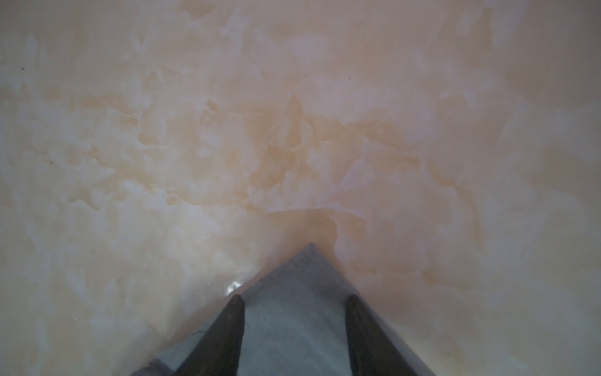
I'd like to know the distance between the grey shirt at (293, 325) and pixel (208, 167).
About 8.7 centimeters, straight-line.

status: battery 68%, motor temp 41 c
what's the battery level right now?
68%

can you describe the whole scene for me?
the camera looks down at a smooth, dimly lit surface with a beige and tan marble-like pattern. a piece of grey cloth pokes up from the bottom edge with its corner pointing upward. two dark gripper fingertips show at the bottom, over the cloth.

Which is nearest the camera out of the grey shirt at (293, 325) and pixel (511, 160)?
Pixel (511, 160), by the look of it.

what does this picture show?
a corner of grey fabric lying on a marbled surface, with two dark gripper fingers at the bottom.

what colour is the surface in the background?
it's beige with darker tan patches.

